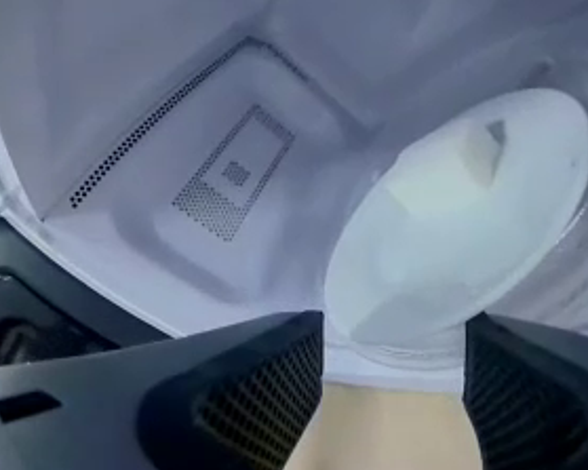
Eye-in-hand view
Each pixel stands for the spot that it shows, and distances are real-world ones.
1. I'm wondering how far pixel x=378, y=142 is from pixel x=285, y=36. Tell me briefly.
Approximately 15 centimetres.
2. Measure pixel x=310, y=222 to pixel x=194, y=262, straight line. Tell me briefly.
Looks like 11 centimetres.
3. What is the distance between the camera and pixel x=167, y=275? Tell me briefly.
About 22 centimetres.
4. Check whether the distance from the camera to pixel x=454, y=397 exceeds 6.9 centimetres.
yes
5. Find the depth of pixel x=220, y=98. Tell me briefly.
That's 28 centimetres.
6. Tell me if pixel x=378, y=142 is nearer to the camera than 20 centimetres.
no
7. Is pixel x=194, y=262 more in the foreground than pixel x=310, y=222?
yes
